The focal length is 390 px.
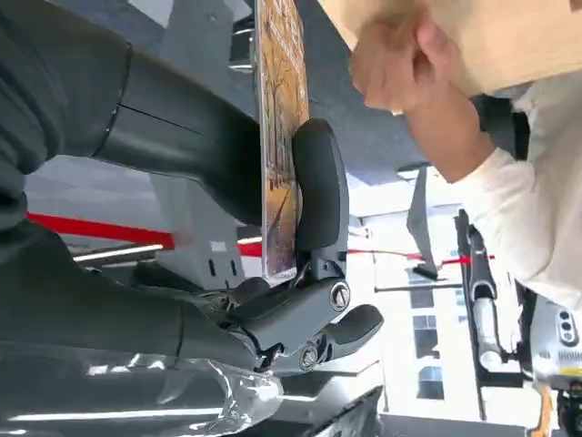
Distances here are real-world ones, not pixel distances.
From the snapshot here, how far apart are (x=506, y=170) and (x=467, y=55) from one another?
0.299m

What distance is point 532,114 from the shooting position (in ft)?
2.653

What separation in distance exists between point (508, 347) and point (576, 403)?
0.979ft

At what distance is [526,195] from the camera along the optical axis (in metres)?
0.696

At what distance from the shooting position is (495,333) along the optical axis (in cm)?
166.4

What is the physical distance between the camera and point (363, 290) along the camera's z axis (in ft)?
17.777

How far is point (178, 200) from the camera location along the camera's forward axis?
112.5cm

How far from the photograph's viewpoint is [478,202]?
701mm

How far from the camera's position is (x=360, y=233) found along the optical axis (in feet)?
18.970

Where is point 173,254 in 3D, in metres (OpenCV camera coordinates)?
(-0.329, 0.101, 1.107)

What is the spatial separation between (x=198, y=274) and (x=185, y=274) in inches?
1.69

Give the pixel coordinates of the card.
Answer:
[281, 137]

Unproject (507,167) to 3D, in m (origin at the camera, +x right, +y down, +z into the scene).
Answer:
(0.370, -0.088, 0.661)

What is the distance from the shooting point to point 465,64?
1.492 feet
